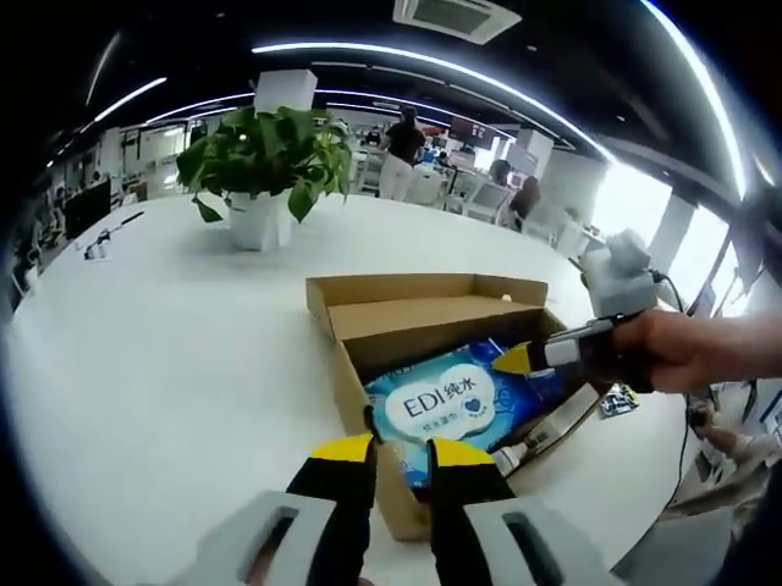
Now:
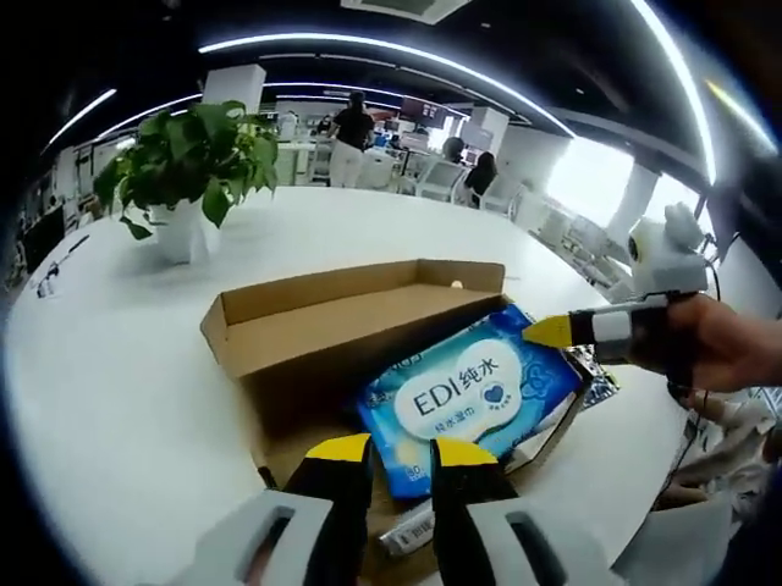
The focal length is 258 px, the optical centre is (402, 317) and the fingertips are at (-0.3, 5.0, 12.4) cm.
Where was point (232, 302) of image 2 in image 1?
[329, 286]
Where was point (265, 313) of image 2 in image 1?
[352, 301]
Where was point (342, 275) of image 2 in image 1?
[413, 278]
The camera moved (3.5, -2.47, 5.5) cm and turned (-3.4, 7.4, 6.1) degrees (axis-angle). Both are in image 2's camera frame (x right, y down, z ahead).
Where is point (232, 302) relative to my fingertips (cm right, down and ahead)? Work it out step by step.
Same point in image 1: (329, 286)
Lens distortion: too large to triangulate
Depth by eye ≈ 24.4 cm
Right of the camera ≈ -19.1 cm
Down from the camera ≈ -1.7 cm
From the fingertips = (right, down, depth) - fingertips = (-19.1, -1.7, 24.4) - (-0.3, 5.0, 12.4) = (-18.8, -6.7, 12.0) cm
If I closed now, would that point be between the fingertips? no
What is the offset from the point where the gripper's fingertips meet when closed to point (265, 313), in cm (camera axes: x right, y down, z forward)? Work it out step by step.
Same point in image 1: (352, 301)
Lens distortion: too large to triangulate
Depth by eye ≈ 27.3 cm
Right of the camera ≈ -16.1 cm
Down from the camera ≈ -0.5 cm
From the fingertips = (right, down, depth) - fingertips = (-16.1, -0.5, 27.3) - (-0.3, 5.0, 12.4) = (-15.8, -5.5, 14.9) cm
If I closed now, would that point be between the fingertips? no
